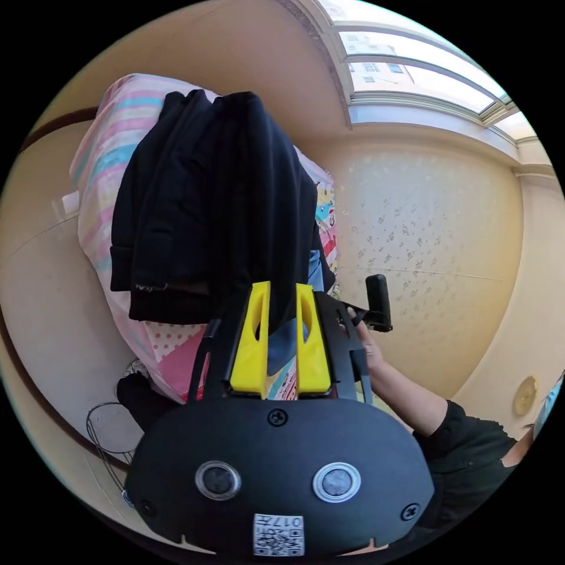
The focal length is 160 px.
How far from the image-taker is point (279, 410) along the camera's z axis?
0.05m

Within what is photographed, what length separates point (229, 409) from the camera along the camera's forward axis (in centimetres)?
4.6

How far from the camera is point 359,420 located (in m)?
0.04

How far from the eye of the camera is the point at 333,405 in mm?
48

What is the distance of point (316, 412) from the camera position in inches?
1.83

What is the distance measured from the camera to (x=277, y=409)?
0.158 feet
